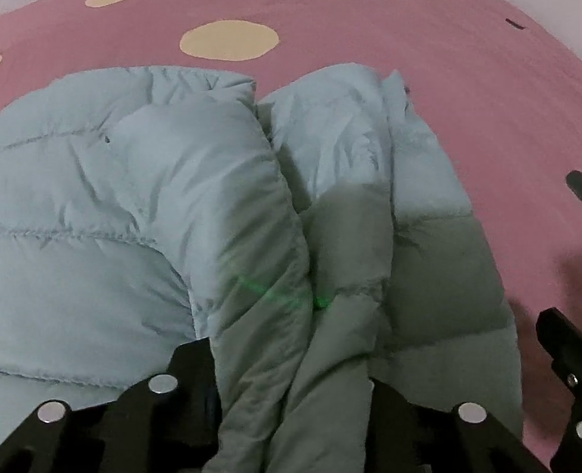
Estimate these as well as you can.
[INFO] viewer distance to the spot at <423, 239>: 13.8 cm
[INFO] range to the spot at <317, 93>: 16.6 cm
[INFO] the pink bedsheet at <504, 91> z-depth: 32.5 cm
